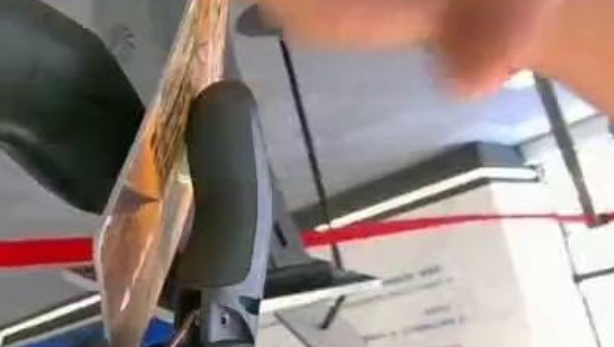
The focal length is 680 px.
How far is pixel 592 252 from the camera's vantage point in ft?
20.875

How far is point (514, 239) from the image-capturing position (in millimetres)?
5681

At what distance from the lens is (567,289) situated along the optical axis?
613.3 cm

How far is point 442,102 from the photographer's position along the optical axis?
14.367 feet

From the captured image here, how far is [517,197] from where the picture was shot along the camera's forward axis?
19.328 ft

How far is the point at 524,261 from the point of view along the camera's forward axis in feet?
18.657

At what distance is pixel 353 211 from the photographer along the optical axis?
20.183ft

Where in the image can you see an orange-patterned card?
[161,157]

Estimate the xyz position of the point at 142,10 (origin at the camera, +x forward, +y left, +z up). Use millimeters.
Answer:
(1196, 294, 291)

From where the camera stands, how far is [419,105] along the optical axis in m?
4.279
